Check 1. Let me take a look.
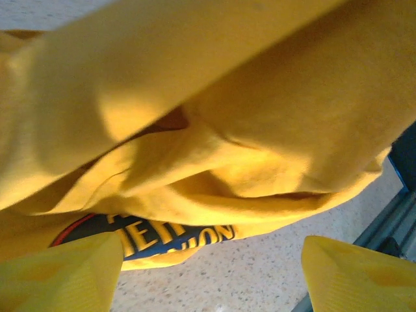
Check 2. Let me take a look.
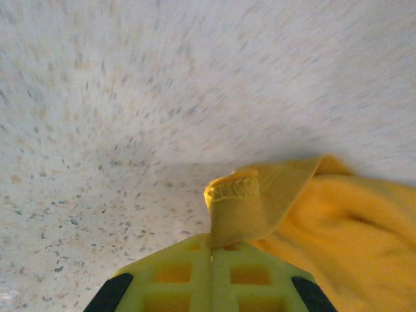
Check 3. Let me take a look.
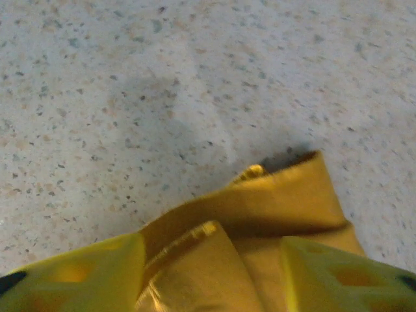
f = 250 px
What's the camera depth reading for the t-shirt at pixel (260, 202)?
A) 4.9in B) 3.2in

A

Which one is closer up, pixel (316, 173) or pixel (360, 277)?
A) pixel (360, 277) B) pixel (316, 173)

A

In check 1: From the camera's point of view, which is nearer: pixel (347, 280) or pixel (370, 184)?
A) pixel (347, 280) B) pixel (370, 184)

A

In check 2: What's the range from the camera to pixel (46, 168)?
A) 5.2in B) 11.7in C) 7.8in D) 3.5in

A

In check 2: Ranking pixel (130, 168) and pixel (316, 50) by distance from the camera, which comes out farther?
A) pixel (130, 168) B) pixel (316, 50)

B

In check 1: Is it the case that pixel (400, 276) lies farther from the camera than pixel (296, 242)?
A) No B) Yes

A

